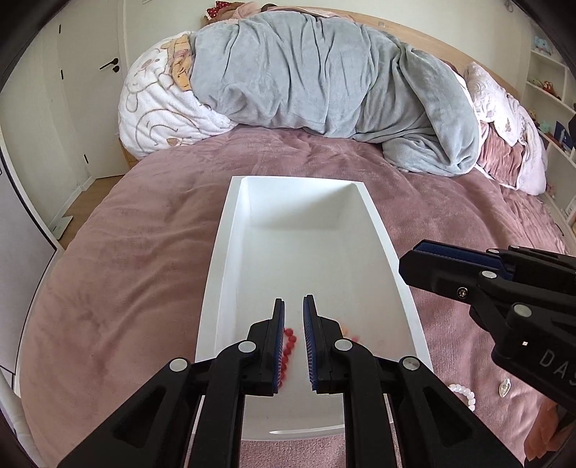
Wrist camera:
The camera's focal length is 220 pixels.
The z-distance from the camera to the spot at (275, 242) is 33.7 cm.
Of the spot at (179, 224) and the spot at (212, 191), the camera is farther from the spot at (212, 191).
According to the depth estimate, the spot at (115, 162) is 134.5 cm from the camera.
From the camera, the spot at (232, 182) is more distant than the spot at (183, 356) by 6.4 cm.
